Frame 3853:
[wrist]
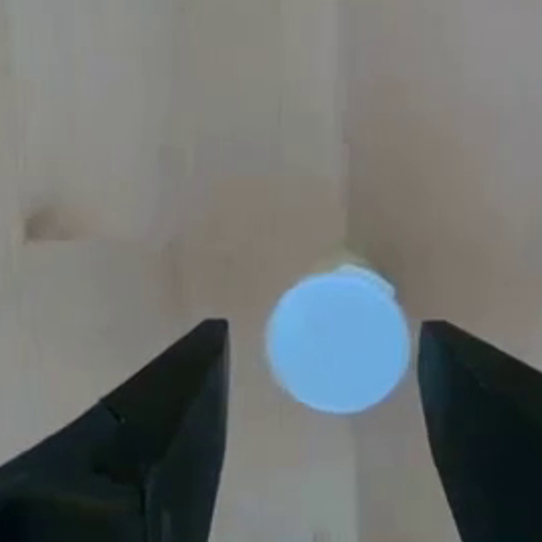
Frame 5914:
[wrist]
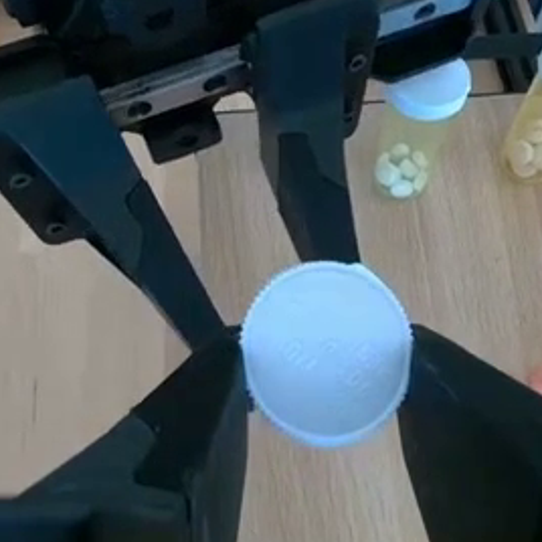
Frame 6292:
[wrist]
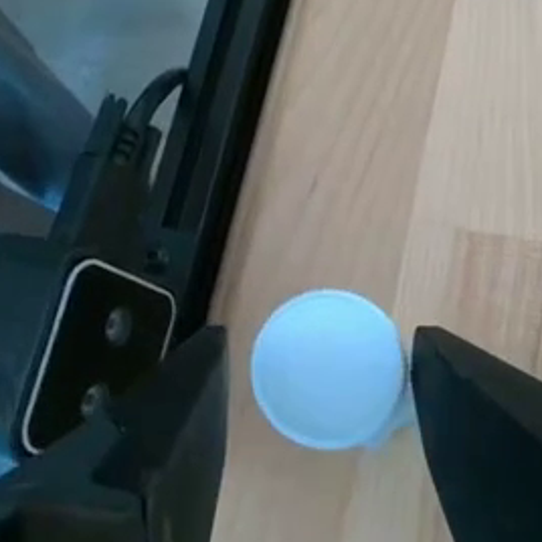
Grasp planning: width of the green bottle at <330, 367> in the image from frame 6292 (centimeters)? 2.5 centimeters
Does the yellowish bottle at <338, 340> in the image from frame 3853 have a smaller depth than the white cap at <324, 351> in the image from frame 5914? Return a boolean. false
